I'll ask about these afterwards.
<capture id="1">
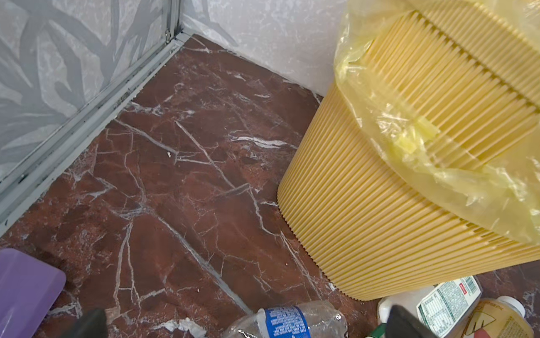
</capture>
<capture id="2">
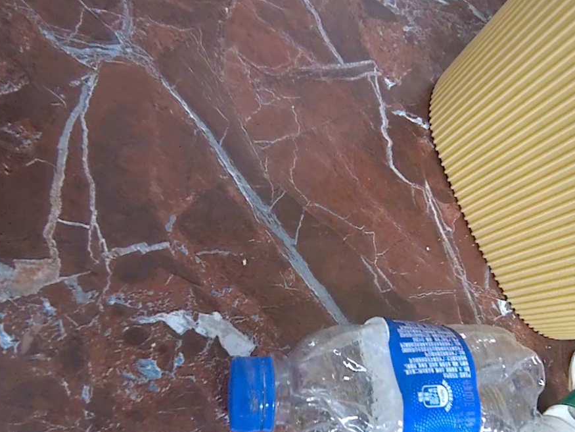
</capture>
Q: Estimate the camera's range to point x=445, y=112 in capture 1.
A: Point x=445, y=112 in capture 1 sits about 0.188 meters away.
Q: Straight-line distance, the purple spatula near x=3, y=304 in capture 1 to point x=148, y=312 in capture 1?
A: That's roughly 0.128 meters.
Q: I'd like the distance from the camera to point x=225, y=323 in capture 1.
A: Roughly 0.306 meters.
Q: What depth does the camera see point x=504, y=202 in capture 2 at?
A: Maybe 0.253 meters.
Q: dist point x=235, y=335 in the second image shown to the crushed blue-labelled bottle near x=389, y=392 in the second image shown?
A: It's about 0.077 meters.
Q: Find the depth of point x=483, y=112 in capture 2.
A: Close to 0.253 meters.
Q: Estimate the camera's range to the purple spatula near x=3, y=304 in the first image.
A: I'd say 0.235 meters.
